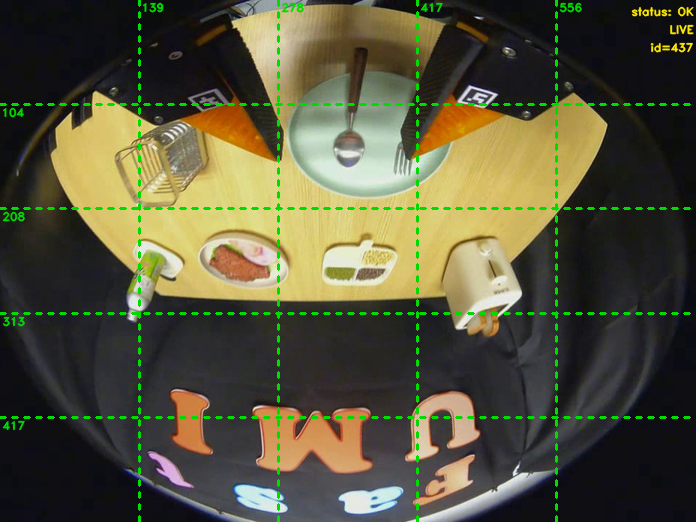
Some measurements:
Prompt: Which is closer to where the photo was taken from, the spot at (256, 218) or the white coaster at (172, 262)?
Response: the spot at (256, 218)

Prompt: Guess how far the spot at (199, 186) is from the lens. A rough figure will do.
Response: 307mm

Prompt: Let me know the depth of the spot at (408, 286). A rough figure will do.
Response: 666mm

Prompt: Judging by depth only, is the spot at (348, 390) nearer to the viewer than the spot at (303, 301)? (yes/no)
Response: yes

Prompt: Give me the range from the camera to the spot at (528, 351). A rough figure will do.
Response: 675mm

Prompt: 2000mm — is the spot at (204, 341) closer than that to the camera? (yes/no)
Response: yes

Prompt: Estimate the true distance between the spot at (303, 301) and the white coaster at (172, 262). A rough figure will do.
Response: 459mm

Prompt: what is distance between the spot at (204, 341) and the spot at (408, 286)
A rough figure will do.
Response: 702mm

